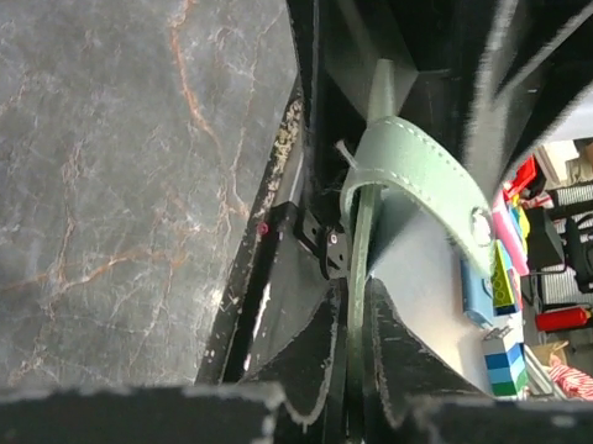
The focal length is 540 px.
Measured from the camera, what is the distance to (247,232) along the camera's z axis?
15.53 inches

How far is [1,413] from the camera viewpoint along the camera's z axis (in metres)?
0.035

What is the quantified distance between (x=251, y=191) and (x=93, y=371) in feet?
0.572

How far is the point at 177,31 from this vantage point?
1.267ft

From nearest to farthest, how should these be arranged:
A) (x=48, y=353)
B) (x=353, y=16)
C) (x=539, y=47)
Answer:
(x=539, y=47)
(x=353, y=16)
(x=48, y=353)

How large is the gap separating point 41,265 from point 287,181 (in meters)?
0.217

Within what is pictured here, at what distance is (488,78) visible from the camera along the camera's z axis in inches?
5.06

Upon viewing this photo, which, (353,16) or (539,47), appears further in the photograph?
(353,16)

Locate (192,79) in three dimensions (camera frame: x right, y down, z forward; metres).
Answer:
(-0.072, -0.100, 0.386)

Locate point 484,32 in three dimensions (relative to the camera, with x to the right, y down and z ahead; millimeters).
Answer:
(45, -46, 124)

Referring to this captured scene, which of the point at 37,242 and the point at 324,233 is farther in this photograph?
the point at 324,233

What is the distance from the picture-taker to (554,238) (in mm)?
3091

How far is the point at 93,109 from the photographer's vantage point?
1.040ft

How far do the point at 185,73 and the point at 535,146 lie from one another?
28.8 cm

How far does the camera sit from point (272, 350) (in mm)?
383

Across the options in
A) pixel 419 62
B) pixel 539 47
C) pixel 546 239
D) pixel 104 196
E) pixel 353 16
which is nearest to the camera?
pixel 539 47

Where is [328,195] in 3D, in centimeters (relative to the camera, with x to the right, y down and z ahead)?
(1.0, -0.8, 16.4)

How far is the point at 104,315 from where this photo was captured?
29.1cm

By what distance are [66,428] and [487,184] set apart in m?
0.124

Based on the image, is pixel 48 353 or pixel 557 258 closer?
pixel 48 353

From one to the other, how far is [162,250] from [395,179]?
235 millimetres

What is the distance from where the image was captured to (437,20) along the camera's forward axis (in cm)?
17.8

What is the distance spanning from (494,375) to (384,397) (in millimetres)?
692
